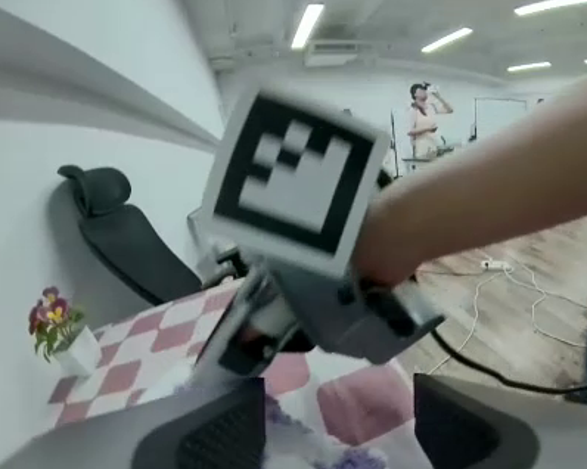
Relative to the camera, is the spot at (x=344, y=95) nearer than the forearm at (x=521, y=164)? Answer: no
